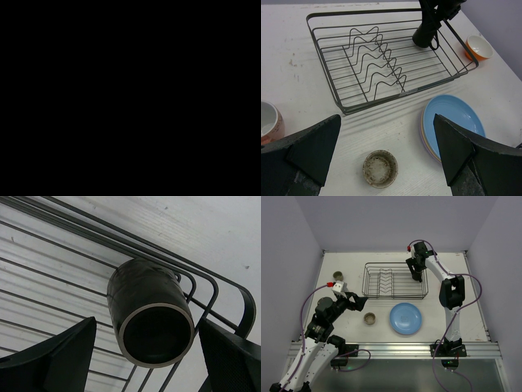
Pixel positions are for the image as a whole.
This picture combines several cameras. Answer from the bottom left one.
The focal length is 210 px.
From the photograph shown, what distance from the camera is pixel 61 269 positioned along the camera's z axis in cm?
21.6

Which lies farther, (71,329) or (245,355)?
(71,329)

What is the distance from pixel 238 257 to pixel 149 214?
0.363 ft

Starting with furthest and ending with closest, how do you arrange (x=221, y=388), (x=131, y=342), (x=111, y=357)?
(x=111, y=357)
(x=131, y=342)
(x=221, y=388)

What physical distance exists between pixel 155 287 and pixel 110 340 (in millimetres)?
133

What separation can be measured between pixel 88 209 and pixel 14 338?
161 mm

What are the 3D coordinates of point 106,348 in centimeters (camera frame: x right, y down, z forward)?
(-2.8, 6.4, 25.1)

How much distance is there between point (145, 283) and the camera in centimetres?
14.2

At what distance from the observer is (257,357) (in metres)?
0.07

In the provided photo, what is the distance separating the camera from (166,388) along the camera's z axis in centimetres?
28.1

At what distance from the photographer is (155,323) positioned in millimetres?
131

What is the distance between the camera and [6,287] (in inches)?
8.66

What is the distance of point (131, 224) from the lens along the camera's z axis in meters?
0.20

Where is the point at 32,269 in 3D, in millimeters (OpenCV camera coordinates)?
(-88, -23, 195)

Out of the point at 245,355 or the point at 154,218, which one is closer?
the point at 245,355

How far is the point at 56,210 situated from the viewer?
0.20 m

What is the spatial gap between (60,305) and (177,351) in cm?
14.2
